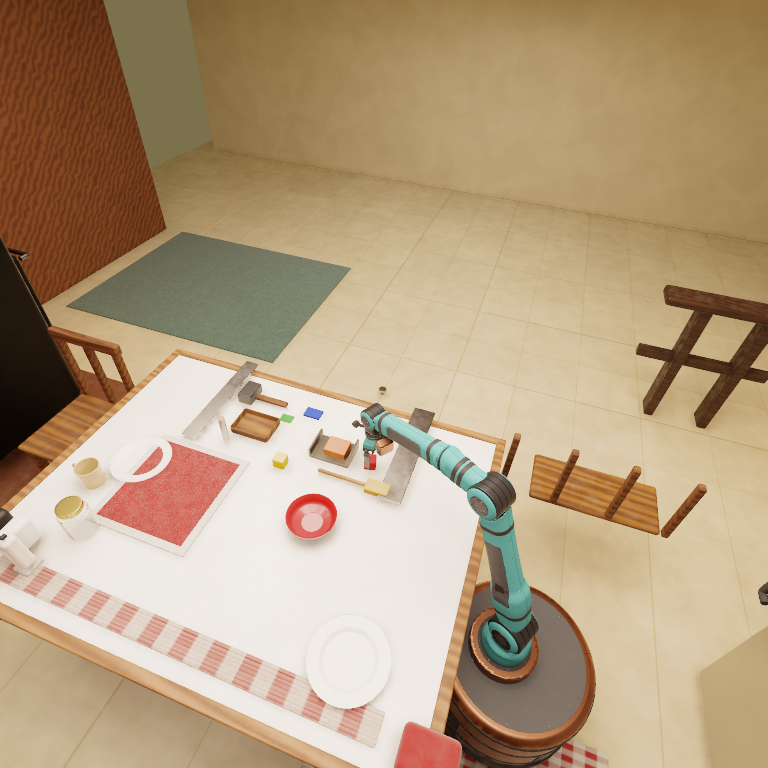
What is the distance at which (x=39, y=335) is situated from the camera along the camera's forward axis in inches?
105.71

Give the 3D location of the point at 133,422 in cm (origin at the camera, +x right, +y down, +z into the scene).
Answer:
(-111.8, 17.2, 213.6)

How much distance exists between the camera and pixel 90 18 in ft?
12.78

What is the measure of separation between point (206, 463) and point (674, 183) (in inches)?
240.31

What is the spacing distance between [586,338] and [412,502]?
2.88m

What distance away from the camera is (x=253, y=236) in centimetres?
525.4

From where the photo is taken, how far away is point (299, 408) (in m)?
2.24

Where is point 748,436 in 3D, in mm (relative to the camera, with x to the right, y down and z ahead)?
(2539, 366, 3334)

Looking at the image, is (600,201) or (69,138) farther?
(600,201)

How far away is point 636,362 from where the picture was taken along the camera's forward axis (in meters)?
3.89

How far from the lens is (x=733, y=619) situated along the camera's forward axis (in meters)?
2.40

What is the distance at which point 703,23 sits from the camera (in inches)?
183.98

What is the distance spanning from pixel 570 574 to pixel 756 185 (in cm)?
532.4

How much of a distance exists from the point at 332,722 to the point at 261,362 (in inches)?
107.49

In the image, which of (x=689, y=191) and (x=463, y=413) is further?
(x=689, y=191)

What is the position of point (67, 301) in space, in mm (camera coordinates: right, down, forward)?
(-2774, -723, 4194)

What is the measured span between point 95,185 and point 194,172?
252.9cm

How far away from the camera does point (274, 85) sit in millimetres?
6409

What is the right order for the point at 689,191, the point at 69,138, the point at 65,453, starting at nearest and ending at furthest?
the point at 65,453 < the point at 69,138 < the point at 689,191

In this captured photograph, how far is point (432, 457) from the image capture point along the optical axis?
61.34 inches

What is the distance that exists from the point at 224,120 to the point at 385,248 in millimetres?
3772

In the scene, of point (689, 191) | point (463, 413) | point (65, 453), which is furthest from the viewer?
point (689, 191)

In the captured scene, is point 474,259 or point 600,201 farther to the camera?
point 600,201
